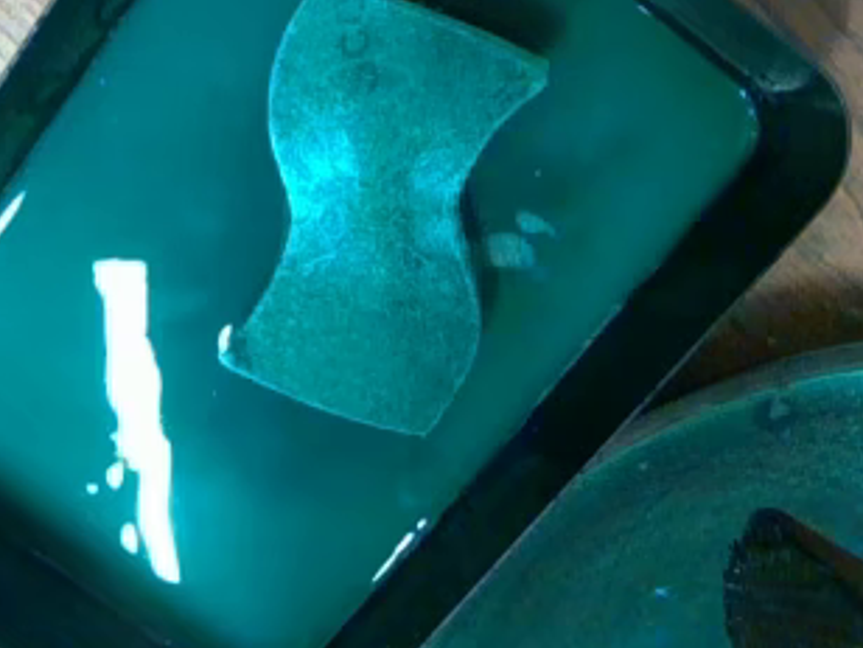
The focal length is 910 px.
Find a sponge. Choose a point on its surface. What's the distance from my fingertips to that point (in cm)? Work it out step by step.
Where the fingertips would meet: pixel (338, 556), depth ≈ 9.5 cm
Sponge: pixel (402, 88), depth ≈ 25.9 cm
Forward = object depth − fingertip depth = 25.9 − 9.5 = 16.4 cm
Right of the fingertips ≈ 1.6 cm
Down from the fingertips ≈ -7.5 cm
Total distance = √(forward² + right² + down²) = √(16.4² + 1.6² + (-7.5)²) = 18.1 cm
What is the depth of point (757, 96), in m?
0.27
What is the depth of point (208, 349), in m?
0.29
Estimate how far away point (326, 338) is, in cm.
28.4
